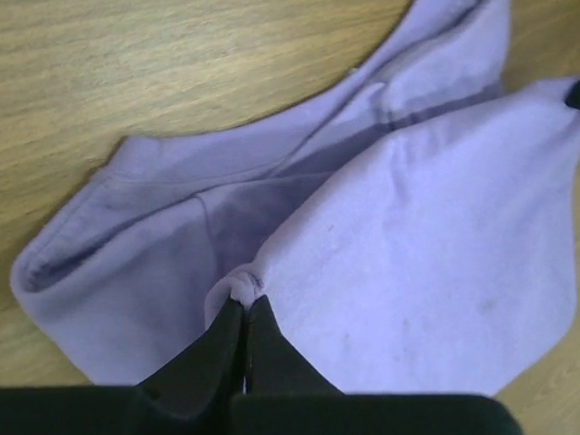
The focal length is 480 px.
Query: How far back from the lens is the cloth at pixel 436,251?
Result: 10.4 inches
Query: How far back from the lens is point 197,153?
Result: 7.4 inches
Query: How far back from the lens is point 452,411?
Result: 1.3 inches
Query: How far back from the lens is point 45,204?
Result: 6.4 inches
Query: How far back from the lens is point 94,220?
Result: 6.7 inches
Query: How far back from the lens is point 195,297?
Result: 7.8 inches
